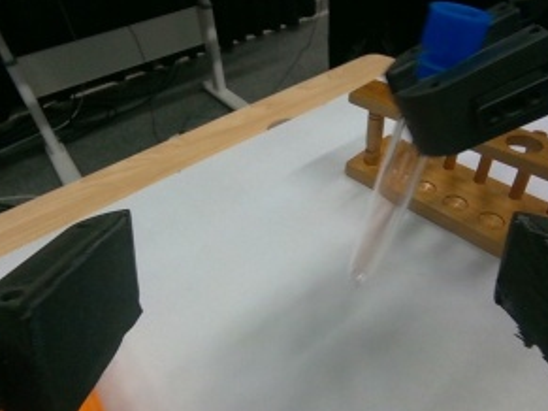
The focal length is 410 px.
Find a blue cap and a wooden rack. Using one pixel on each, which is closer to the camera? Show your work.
Blue cap: pixel (456, 21), depth ≈ 10.4 cm
Wooden rack: pixel (462, 200), depth ≈ 33.6 cm
Depths: 10.4 < 33.6
Closer to the camera: blue cap
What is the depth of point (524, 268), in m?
0.085
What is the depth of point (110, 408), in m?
0.246
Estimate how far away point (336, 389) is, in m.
0.244
